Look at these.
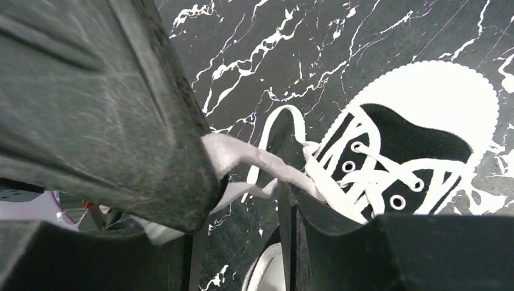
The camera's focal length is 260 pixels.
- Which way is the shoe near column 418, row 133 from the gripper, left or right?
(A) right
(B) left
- (A) right
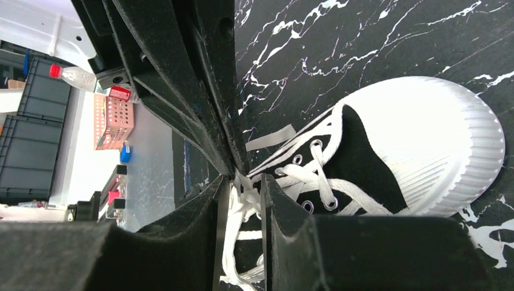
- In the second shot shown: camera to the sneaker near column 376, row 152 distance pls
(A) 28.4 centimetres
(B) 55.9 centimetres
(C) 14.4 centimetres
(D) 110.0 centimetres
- (C) 14.4 centimetres
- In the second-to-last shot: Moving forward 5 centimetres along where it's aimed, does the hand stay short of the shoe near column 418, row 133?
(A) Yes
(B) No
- (B) No
